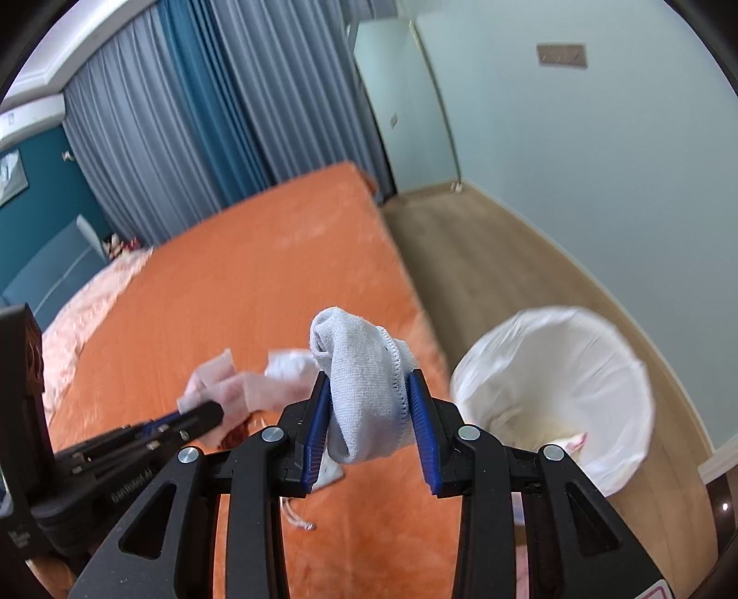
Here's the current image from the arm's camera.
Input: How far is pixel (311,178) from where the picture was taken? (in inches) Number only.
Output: 52.2
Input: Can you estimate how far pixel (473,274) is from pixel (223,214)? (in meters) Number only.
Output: 1.363
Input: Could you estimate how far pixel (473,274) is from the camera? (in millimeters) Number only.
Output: 1223
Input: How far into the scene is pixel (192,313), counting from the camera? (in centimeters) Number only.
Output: 68.1
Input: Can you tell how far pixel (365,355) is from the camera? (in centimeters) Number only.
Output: 10.5
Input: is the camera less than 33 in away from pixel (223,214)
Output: No
